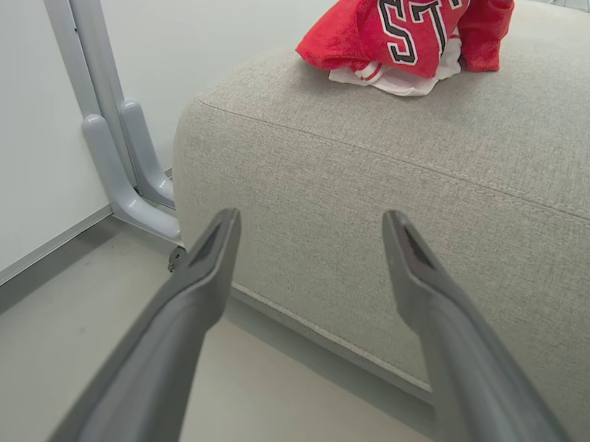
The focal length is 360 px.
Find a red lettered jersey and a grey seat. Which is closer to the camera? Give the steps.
Red lettered jersey: pixel (409, 18), depth ≈ 30.6 cm
Grey seat: pixel (488, 170), depth ≈ 26.4 cm
Comparison: 26.4 < 30.6
Answer: grey seat
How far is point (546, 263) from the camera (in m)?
0.242
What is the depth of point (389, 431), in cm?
41.7
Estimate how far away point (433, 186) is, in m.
0.271
